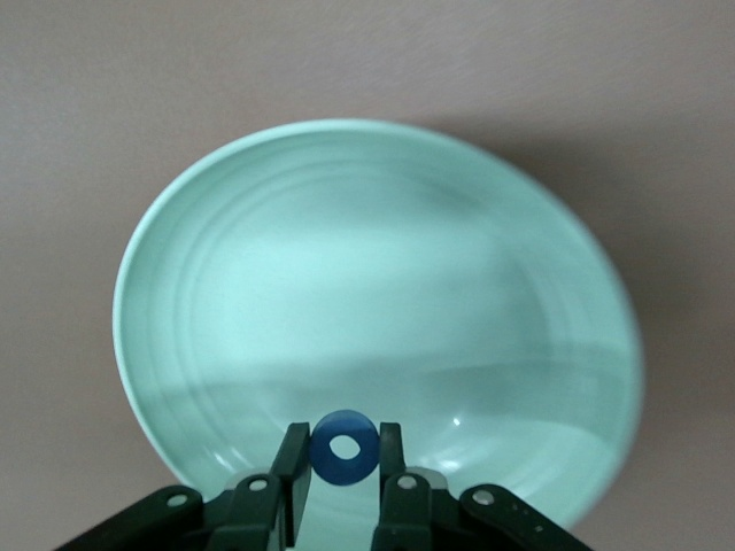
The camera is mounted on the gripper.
1. What's the depth to the spot at pixel (474, 293) (meters)?
It's 0.167 m away.
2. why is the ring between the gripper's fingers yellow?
it's not yellow, it's blue
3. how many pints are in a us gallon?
there are 8 pints in a us gallon.
4. How far into the scene is the pale green plate at (379, 286), counting from the camera (meters)?
The pale green plate at (379, 286) sits about 0.173 m away.
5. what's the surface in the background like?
plain, greyish brown
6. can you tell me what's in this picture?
a black gripper is holding a small blue ring in front of a shiny pale green dish on a plain brownish surface.
7. What's the distance from my viewpoint to the spot at pixel (385, 324) (meters)?
0.178 m from the camera.
